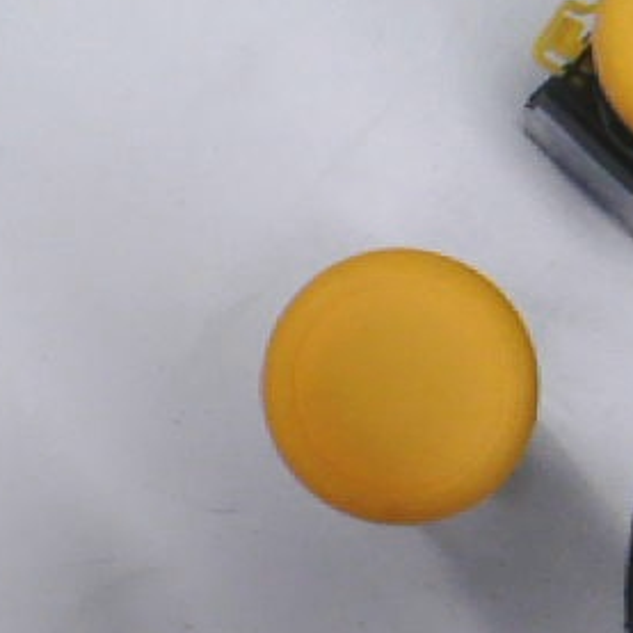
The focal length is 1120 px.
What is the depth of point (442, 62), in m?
0.229
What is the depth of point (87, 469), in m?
0.235
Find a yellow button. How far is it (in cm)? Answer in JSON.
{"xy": [401, 359], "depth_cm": 15.3}
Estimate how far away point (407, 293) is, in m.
0.154
